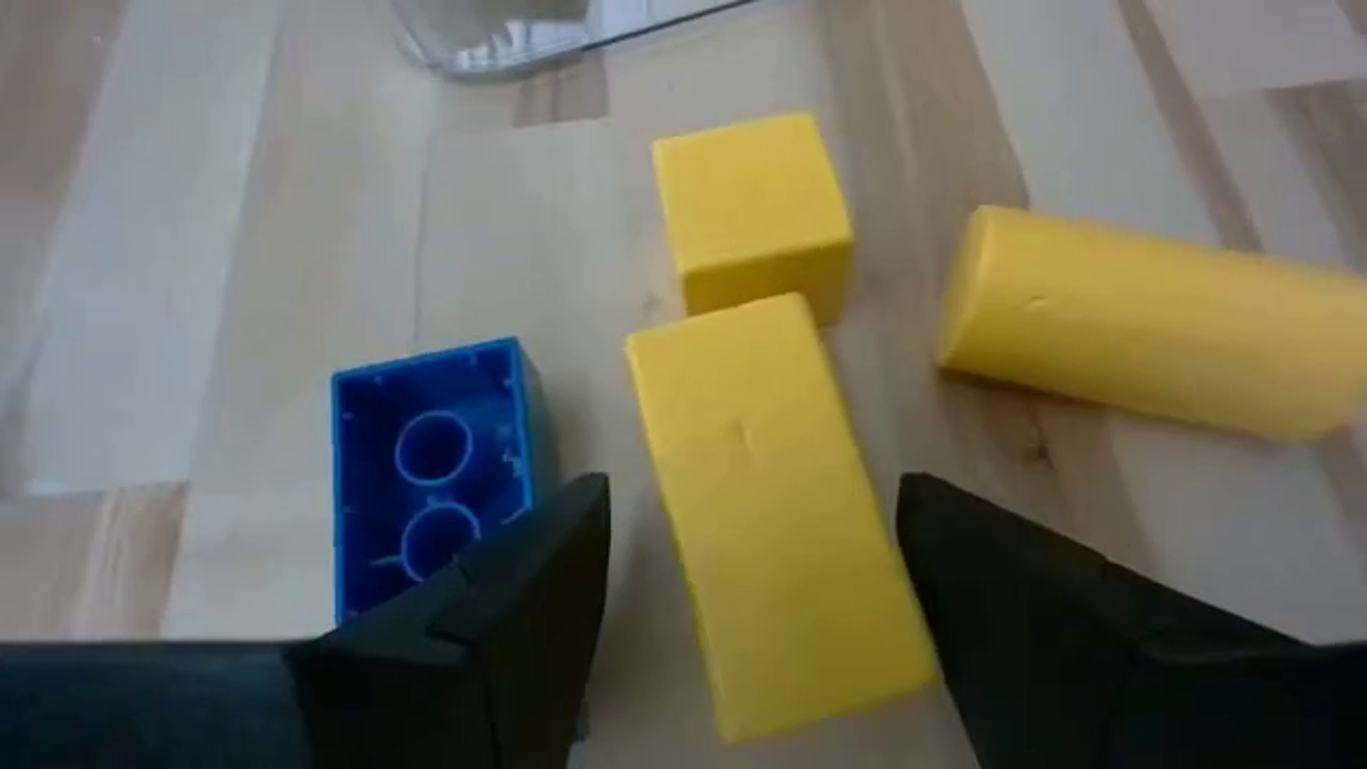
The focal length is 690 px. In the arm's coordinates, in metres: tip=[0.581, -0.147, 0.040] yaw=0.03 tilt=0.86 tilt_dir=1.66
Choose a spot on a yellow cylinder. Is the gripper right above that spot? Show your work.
Yellow cylinder: at (1130, 321)
Where the gripper would land: (753, 511)
Gap right in the image ≈ 0.062 m
Gap up in the image ≈ 0.028 m
Image right, in the arm's axes = (cos(yaw), sin(yaw)) = (cos(0.03), sin(0.03)) = (1.000, 0.030)
Image up, in the arm's axes = (-sin(yaw), cos(yaw)) = (-0.030, 1.000)
Move = gap right × image right + gap up × image up = 0.062 × (1.000, 0.030) + 0.028 × (-0.030, 1.000) = (0.061, 0.030) m
Target = tip + move = (0.581, -0.147) + (0.061, 0.030) = (0.642, -0.117) m
Distance to move = √(0.061² + 0.030²) = 0.068 m
Lined up (within 0.02 m)? 0.068 ≥ 0.02, so no
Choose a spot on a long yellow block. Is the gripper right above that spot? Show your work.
Long yellow block: at (780, 513)
Where the gripper would land: (753, 511)
Gap right in the image ≈ 0.004 m
Gap up in the image ≈ -0.004 m
Image right, in the arm's axes = (cos(yaw), sin(yaw)) = (cos(0.03), sin(0.03)) = (1.000, 0.030)
Image up, in the arm's axes = (-sin(yaw), cos(yaw)) = (-0.030, 1.000)
Move = gap right × image right + gap up × image up = 0.004 × (1.000, 0.030) + (-0.004) × (-0.030, 1.000) = (0.004, -0.004) m
Target = tip + move = (0.581, -0.147) + (0.004, -0.004) = (0.585, -0.151) m
Distance to move = √(0.004² + (-0.004)²) = 0.006 m
Lined up (within 0.02 m)? 0.006 < 0.02, so yes
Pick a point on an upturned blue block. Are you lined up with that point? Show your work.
Upturned blue block: at (428, 462)
Where the gripper would land: (753, 511)
Gap right in the image ≈ -0.055 m
Gap up in the image ≈ 0.011 m
Image right, in the arm's axes = (cos(yaw), sin(yaw)) = (cos(0.03), sin(0.03)) = (1.000, 0.030)
Image up, in the arm's axes = (-sin(yaw), cos(yaw)) = (-0.030, 1.000)
Move = gap right × image right + gap up × image up = -0.055 × (1.000, 0.030) + 0.011 × (-0.030, 1.000) = (-0.055, 0.009) m
Target = tip + move = (0.581, -0.147) + (-0.055, 0.009) = (0.526, -0.138) m
Distance to move = √((-0.055)² + 0.009²) = 0.056 m
Lined up (within 0.02 m)? 0.056 ≥ 0.02, so no
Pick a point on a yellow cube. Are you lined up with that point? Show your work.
Yellow cube: at (746, 203)
Where the gripper would land: (753, 511)
Gap right in the image ≈ 0.001 m
Gap up in the image ≈ 0.050 m
Image right, in the arm's axes = (cos(yaw), sin(yaw)) = (cos(0.03), sin(0.03)) = (1.000, 0.030)
Image up, in the arm's axes = (-sin(yaw), cos(yaw)) = (-0.030, 1.000)
Move = gap right × image right + gap up × image up = 0.001 × (1.000, 0.030) + 0.050 × (-0.030, 1.000) = (-0.001, 0.050) m
Target = tip + move = (0.581, -0.147) + (-0.001, 0.050) = (0.580, -0.097) m
Distance to move = √((-0.001)² + 0.050²) = 0.050 m
Lined up (within 0.02 m)? 0.050 ≥ 0.02, so no
